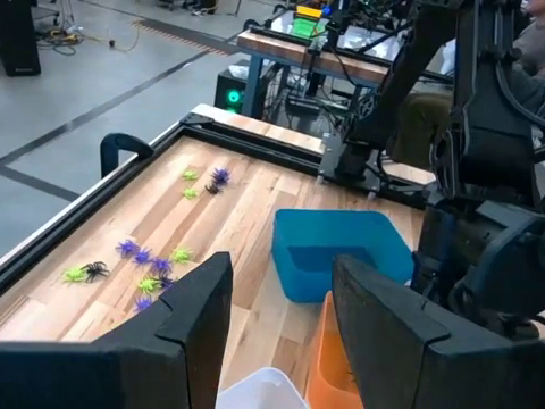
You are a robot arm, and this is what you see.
[request] Is the black spider near (94, 268) left or right of the robot hand?
[reply] From what I can see, left.
[request] Is the orange bin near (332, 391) left or right of the robot hand?
[reply] From what I can see, right.
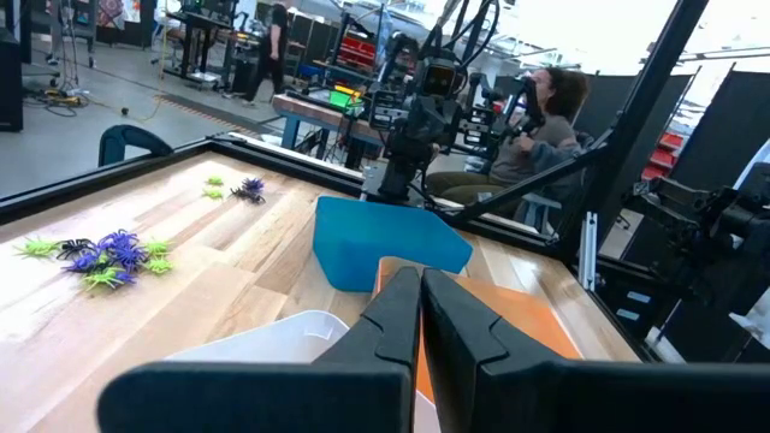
[request] Is the teal bin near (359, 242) left or right of the robot hand?
[reply] From what I can see, left.
[request] Is the black spider near (76, 247) left or right of the robot hand?
[reply] From what I can see, left.
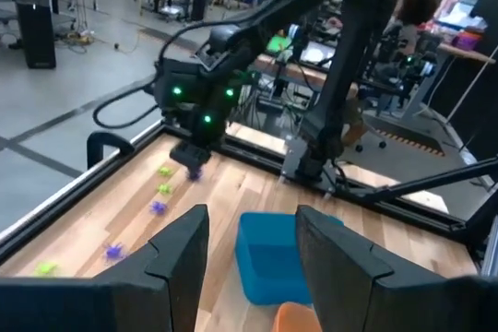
[request] Is the orange bin near (301, 314) left or right of the robot hand?
[reply] From what I can see, right.
[request] Is the teal bin near (266, 248) left or right of the robot hand?
[reply] From what I can see, right.
